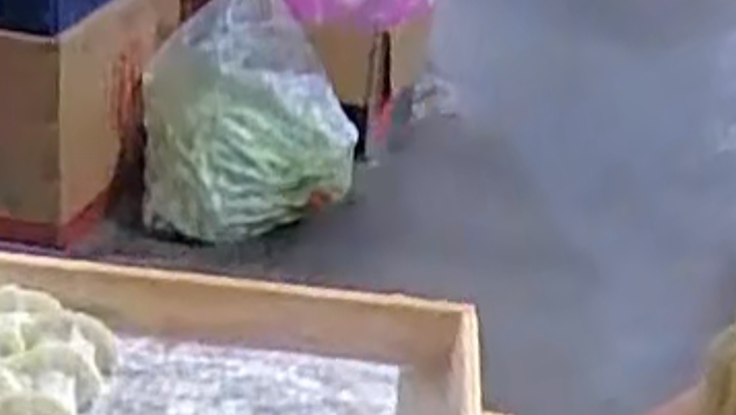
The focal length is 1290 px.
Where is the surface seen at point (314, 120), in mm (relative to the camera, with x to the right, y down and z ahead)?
(-71, -114, 1685)

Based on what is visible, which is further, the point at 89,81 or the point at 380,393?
the point at 89,81

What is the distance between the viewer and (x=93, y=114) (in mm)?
1632

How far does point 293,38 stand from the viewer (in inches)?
68.72

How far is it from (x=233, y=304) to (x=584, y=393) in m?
0.971

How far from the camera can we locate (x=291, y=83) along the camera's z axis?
1664mm

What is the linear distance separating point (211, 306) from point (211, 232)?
34.77 inches

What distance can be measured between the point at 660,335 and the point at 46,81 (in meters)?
0.859

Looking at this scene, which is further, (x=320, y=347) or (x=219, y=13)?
(x=219, y=13)

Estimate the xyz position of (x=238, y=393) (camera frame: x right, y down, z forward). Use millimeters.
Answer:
(-73, 104, 731)

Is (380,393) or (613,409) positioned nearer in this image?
(380,393)

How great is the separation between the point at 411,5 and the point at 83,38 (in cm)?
65.3

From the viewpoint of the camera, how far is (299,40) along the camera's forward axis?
5.780ft

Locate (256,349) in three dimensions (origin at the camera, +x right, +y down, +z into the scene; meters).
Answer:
(-0.065, 0.083, 0.757)

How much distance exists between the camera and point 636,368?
67.79 inches

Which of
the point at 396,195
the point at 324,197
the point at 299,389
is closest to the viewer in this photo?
the point at 299,389

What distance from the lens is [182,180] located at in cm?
161.0

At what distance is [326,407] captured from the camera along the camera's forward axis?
2.392 feet

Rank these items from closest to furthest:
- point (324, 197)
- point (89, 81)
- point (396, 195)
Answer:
1. point (89, 81)
2. point (324, 197)
3. point (396, 195)

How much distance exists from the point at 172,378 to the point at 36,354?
80 millimetres

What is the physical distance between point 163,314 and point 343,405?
4.63 inches

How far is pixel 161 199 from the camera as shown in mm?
1583

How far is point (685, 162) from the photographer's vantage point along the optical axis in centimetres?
202.9
